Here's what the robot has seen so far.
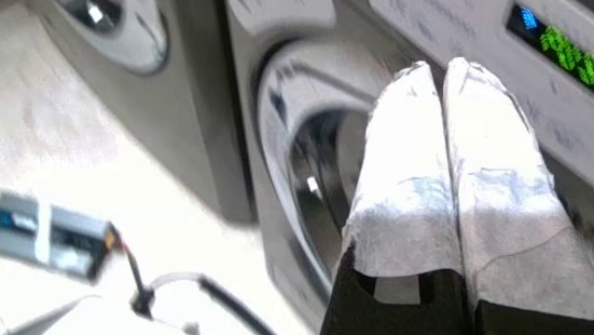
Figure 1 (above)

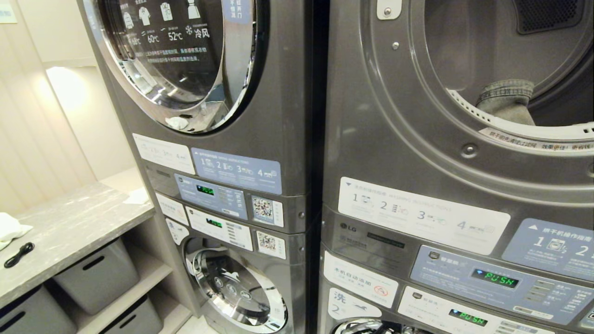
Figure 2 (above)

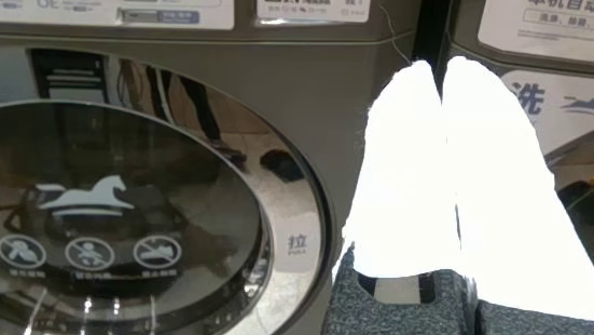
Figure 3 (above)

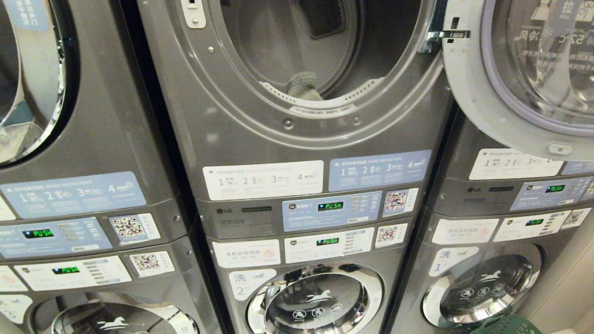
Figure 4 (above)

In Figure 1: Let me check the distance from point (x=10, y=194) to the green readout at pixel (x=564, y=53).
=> 1.19 metres
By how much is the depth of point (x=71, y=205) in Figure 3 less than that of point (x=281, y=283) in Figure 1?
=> 0.40 metres
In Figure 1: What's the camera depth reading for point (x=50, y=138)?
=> 1.44 metres
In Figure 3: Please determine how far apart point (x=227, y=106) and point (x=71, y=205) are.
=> 0.23 metres
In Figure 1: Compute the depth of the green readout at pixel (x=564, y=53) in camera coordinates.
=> 0.33 metres
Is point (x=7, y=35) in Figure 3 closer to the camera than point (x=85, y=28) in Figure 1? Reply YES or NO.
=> YES
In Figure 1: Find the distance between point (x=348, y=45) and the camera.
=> 0.51 metres
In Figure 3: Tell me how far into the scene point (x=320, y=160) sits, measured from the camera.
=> 0.75 metres
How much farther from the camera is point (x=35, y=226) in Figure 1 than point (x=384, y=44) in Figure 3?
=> 0.64 metres
